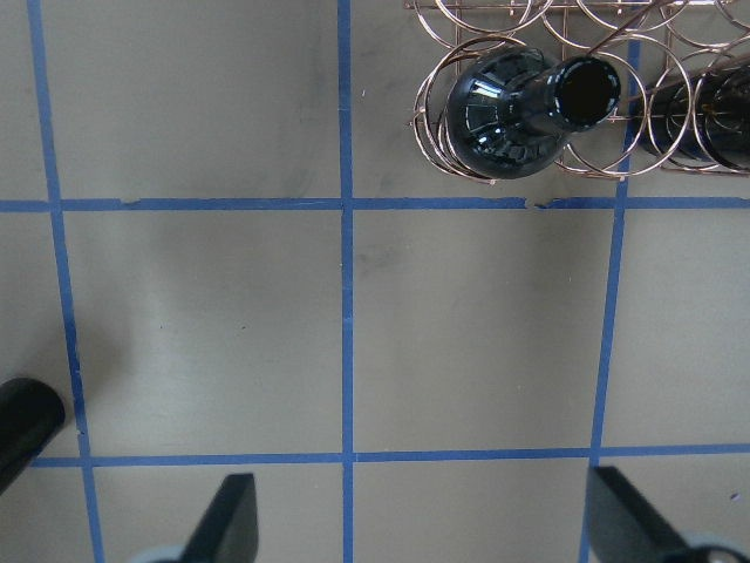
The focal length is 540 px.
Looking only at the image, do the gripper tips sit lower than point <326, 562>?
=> no
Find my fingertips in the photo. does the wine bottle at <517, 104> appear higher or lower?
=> higher
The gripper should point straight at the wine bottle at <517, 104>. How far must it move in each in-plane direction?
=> right: 0.054 m / up: 0.133 m
